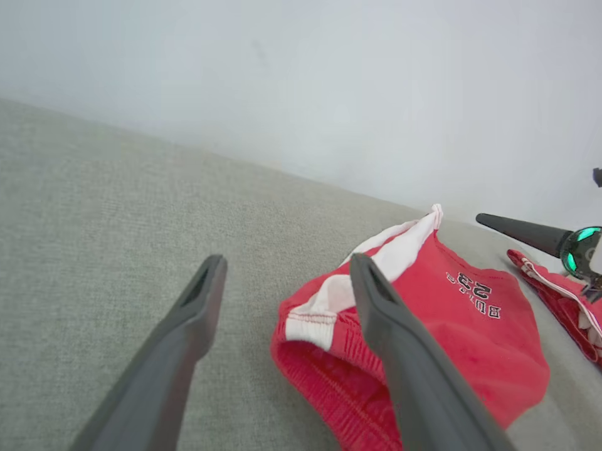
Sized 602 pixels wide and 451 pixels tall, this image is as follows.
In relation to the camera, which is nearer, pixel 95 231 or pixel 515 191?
pixel 95 231

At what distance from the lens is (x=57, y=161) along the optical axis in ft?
0.75

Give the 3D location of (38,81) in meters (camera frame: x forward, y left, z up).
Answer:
(0.339, 0.322, 0.177)

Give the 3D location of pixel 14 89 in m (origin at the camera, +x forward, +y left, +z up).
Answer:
(0.338, 0.353, 0.168)

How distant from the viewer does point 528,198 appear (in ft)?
2.50

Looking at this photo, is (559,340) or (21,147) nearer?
(21,147)

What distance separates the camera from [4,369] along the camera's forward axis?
122 millimetres

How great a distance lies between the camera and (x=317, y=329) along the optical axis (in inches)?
6.05

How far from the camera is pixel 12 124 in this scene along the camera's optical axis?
0.24m

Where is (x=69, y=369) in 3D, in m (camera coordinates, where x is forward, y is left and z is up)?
(0.134, 0.107, -0.067)

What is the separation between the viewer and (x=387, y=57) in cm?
43.5

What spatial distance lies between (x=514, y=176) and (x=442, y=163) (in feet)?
0.71

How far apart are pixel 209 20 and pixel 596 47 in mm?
636

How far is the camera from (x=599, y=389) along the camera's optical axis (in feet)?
1.16

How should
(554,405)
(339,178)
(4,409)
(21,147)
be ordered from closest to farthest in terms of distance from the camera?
(4,409)
(21,147)
(554,405)
(339,178)

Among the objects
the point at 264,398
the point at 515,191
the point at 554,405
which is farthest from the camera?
the point at 515,191

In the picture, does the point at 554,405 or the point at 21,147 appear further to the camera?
the point at 554,405

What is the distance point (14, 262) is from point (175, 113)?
0.31 m

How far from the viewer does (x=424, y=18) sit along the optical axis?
413 mm

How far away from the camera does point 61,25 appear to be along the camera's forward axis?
31.1 centimetres

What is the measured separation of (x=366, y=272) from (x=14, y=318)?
0.550 ft

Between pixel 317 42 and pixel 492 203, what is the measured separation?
0.57 metres

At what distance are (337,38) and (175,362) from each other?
442mm
